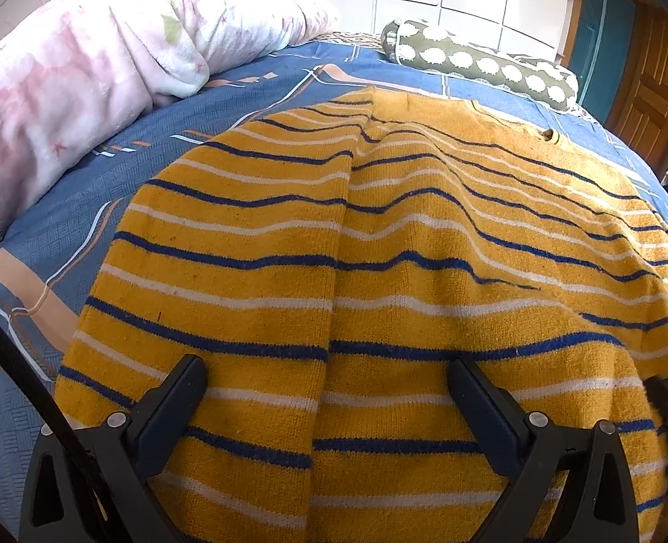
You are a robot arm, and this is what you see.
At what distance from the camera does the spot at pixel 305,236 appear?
Approximately 13.1 centimetres.
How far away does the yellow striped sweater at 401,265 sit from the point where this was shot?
Approximately 11.8 centimetres.
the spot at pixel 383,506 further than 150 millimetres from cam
No.
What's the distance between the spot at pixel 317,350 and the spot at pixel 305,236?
Approximately 5.5 centimetres.
